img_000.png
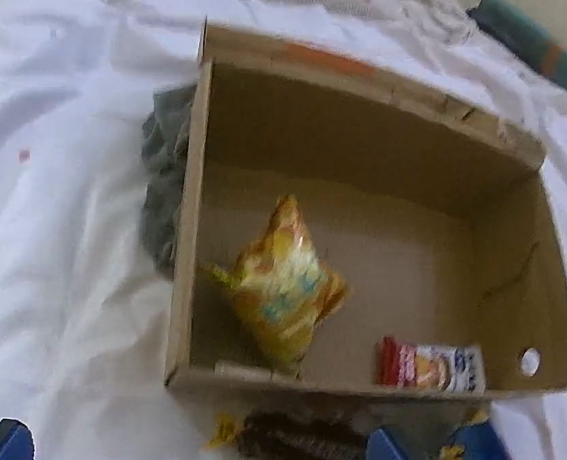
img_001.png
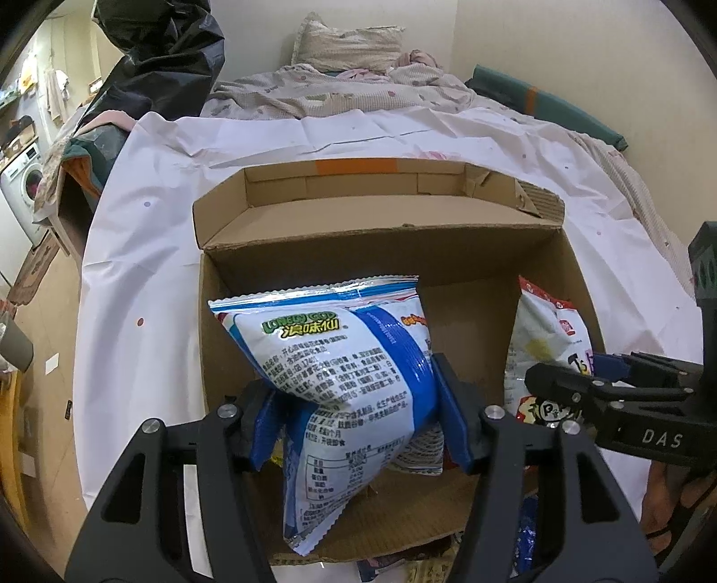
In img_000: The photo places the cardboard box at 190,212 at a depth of 197 millimetres.
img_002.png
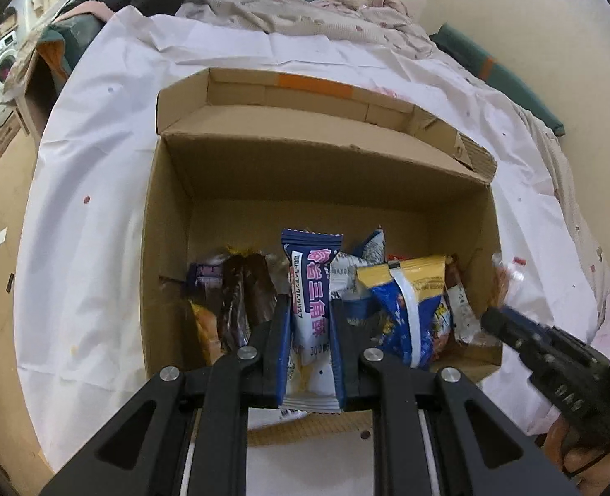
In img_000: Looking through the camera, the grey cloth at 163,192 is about 321 millimetres away.
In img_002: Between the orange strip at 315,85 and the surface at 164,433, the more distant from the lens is the orange strip at 315,85.
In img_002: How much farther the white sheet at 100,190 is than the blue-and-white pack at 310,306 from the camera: 122 millimetres.
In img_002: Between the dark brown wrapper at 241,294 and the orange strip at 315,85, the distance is 262 millimetres.
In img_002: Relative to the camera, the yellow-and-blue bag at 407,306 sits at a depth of 163 millimetres.
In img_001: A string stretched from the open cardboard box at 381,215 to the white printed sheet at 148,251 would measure 308 millimetres.
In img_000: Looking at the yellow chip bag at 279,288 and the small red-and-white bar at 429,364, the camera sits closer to the yellow chip bag.
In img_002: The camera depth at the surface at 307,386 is 102 millimetres.
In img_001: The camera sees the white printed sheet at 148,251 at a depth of 283 millimetres.
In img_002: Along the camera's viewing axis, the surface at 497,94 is 522 millimetres out.
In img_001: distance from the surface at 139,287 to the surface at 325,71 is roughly 1349 millimetres
